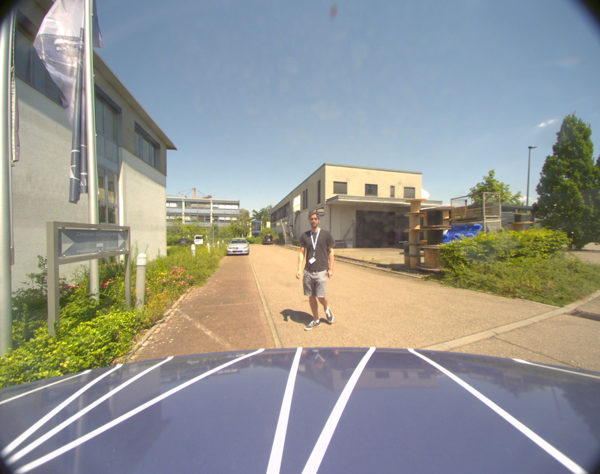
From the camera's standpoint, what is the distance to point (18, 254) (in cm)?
636

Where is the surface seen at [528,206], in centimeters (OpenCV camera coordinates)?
(1869, -248, 1762)

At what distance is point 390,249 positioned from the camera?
2306cm

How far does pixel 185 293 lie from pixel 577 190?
23219mm

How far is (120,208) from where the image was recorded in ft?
36.5

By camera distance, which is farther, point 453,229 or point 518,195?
point 518,195

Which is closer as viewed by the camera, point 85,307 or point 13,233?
point 85,307

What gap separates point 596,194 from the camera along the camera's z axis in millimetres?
13603

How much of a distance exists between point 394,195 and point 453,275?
68.3 ft

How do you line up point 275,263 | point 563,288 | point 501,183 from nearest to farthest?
1. point 563,288
2. point 275,263
3. point 501,183

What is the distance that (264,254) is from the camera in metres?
19.3

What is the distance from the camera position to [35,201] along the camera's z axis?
6862mm

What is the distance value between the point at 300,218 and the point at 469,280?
90.8 ft

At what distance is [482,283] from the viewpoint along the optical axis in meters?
5.66

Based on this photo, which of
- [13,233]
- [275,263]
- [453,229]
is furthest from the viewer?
[275,263]

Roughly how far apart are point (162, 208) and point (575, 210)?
92.8ft

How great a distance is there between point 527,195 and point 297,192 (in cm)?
2560

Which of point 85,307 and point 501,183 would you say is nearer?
point 85,307

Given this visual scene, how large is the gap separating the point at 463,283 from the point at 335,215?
1768cm

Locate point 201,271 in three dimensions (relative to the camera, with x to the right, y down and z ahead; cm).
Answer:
(-357, 124, 779)

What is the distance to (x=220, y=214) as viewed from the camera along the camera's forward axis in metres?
51.4

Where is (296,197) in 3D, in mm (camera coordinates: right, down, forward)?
(-530, -6603, 36129)

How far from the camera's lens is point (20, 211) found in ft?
21.1
